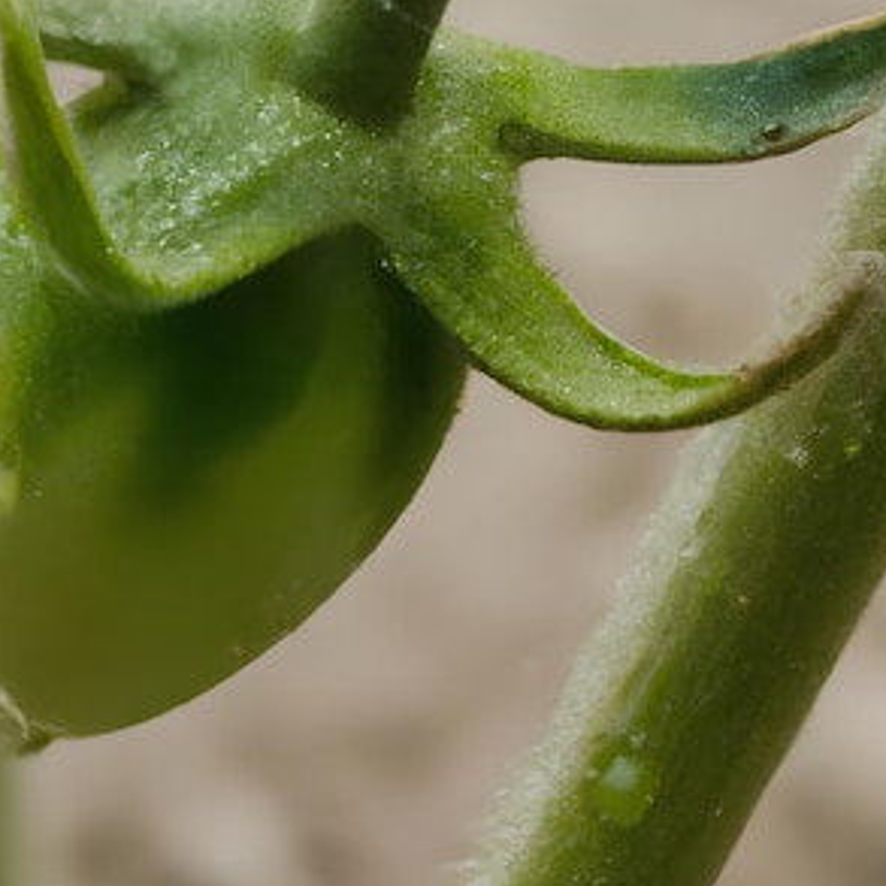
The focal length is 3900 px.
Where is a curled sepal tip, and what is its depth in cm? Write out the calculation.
Pixel: (560, 334)
Opposite edges: (385, 249), (778, 388)
Apparent size = √((778 - 385)² + (388 - 249)²) = 417 px
True size ≈ 1.3 cm
Depth = focal length · true size / apparent size = 3900 · 1.3 / 417 = 12.2 cm
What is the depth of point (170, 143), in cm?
12.0
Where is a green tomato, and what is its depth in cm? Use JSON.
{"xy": [134, 473], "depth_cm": 12.2}
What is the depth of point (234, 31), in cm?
12.2
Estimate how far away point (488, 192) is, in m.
0.120
